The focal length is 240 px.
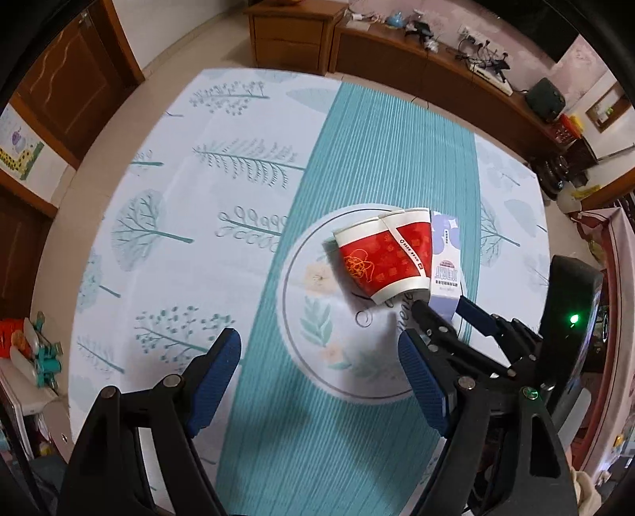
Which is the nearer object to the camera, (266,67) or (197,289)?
(197,289)

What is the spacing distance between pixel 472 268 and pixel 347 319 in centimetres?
16.3

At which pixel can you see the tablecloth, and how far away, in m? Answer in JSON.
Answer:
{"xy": [191, 222], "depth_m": 0.230}

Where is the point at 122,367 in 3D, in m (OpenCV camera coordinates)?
(-0.214, 0.109, 0.190)

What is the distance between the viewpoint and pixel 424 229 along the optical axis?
205 millimetres

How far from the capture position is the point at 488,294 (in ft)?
0.788

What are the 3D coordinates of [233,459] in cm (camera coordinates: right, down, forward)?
(-8.5, 19.5, 18.3)

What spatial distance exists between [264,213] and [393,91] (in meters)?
1.482

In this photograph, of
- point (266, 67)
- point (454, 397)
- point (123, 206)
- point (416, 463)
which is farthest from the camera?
point (266, 67)

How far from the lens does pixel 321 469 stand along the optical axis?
0.188m

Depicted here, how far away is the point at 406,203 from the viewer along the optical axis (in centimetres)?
25.3

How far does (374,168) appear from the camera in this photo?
0.851 ft

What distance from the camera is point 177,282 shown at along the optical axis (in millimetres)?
216

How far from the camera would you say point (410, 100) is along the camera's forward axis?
1151mm

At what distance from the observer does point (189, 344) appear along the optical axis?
0.673ft

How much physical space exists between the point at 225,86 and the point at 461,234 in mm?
392

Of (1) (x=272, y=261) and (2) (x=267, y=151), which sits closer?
(1) (x=272, y=261)

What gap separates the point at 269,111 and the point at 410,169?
195 millimetres
